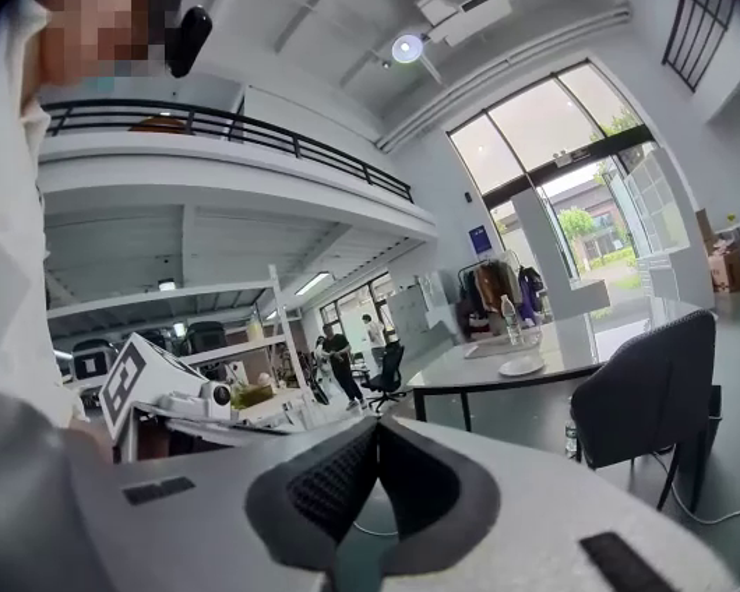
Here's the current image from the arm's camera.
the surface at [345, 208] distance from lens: 230 centimeters
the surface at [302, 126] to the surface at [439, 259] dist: 327 centimeters
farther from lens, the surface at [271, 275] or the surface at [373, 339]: The surface at [373, 339]
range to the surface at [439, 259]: 397 centimeters
